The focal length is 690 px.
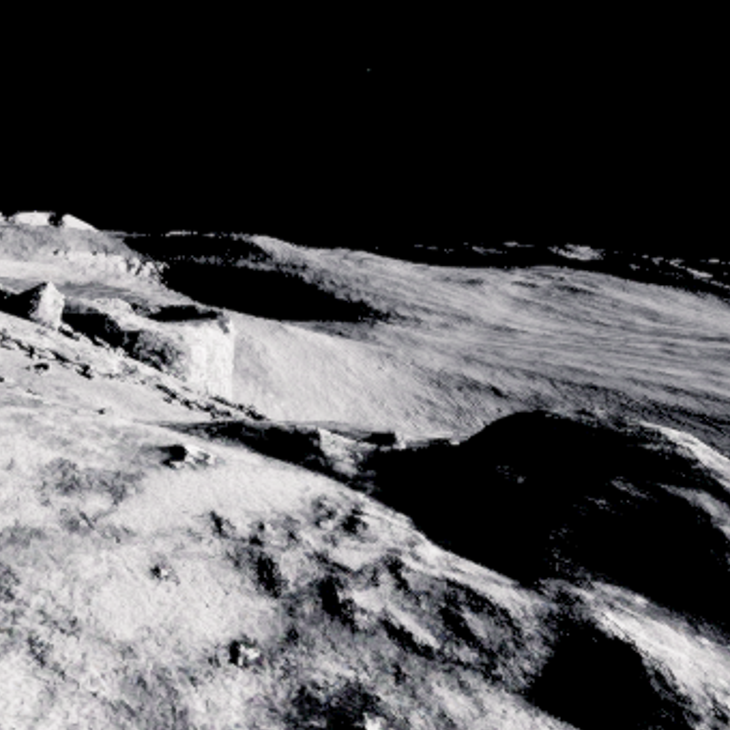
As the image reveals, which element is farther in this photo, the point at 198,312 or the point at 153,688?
the point at 198,312

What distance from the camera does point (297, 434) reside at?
444 inches

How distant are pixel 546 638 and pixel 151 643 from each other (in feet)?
11.6

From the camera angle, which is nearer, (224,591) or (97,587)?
(97,587)

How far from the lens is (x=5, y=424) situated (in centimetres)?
827

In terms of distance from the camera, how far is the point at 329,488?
9.32m

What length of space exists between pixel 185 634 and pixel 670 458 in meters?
7.55

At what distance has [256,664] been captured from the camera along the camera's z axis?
18.2 feet

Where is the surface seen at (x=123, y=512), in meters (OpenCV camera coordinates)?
(-2.47, 1.45, 7.00)

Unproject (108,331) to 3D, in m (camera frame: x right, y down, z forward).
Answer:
(-17.87, -2.31, 45.92)

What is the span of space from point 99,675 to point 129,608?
29.5 inches

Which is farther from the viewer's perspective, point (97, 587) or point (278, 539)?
point (278, 539)

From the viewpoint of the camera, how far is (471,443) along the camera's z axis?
12.3 metres

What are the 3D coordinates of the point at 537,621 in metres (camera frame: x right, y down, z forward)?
(1.51, 2.28, 7.09)

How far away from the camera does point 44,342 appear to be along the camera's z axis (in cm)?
2657

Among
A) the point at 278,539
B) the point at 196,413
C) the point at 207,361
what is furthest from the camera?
the point at 207,361

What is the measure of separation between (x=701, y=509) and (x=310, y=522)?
488cm

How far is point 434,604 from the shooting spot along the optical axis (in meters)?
6.90

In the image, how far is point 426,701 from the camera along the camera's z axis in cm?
579

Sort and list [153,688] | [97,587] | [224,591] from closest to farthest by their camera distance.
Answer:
[153,688] → [97,587] → [224,591]

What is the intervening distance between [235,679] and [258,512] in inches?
103

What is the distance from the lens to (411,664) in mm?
6101

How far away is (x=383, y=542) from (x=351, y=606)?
1372 millimetres
